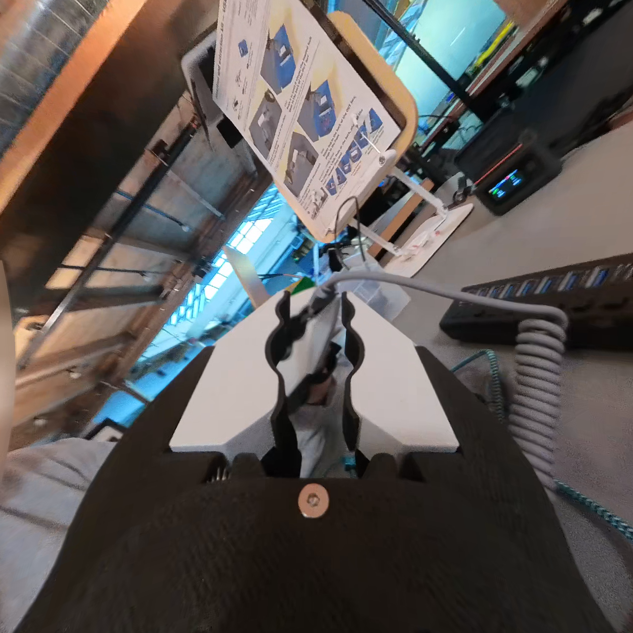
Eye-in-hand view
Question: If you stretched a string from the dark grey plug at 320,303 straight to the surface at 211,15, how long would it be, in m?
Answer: around 3.216 m

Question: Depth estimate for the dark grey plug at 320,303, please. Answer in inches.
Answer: around 6.6 in

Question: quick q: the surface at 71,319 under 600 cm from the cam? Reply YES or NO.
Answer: YES

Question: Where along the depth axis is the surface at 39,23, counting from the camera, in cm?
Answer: around 132.9 cm

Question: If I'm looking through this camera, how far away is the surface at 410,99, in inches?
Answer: around 15.0 in

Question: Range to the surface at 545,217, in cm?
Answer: around 25.9 cm

